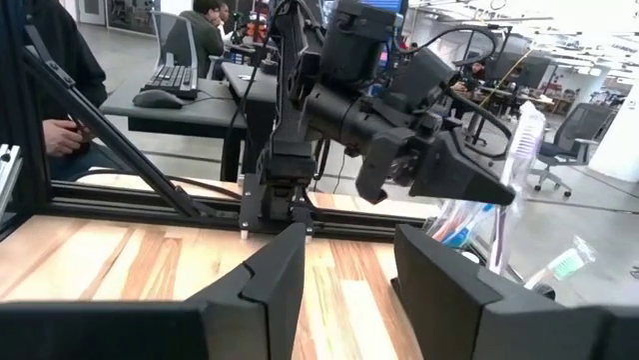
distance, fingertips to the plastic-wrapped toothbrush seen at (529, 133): 20.7 centimetres.
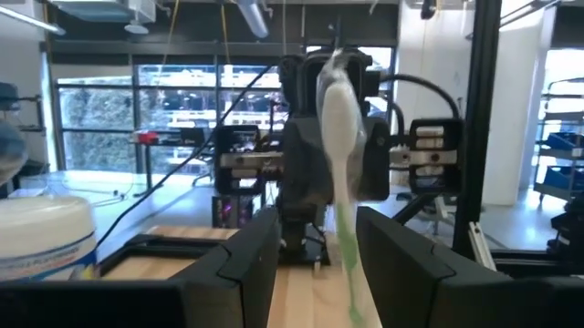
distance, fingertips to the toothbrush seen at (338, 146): 3.6 centimetres.
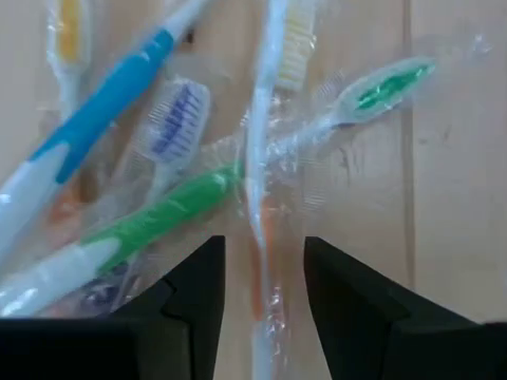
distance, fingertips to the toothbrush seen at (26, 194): 8.1 centimetres.
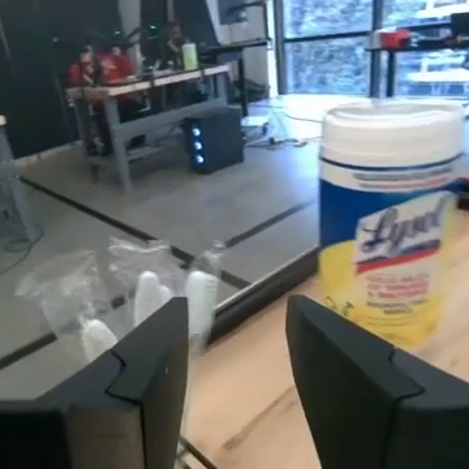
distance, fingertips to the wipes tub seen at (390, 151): 23.7 centimetres.
